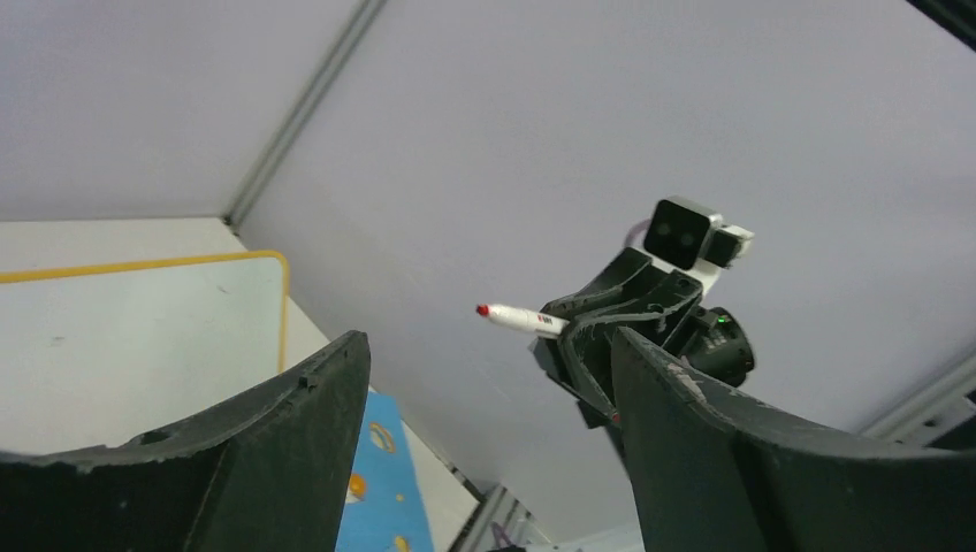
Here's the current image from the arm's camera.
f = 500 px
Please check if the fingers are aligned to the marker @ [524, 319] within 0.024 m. No
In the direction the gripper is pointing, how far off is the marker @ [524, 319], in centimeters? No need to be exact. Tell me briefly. The approach-axis offset between the TCP and the marker @ [524, 319] is 4 cm.
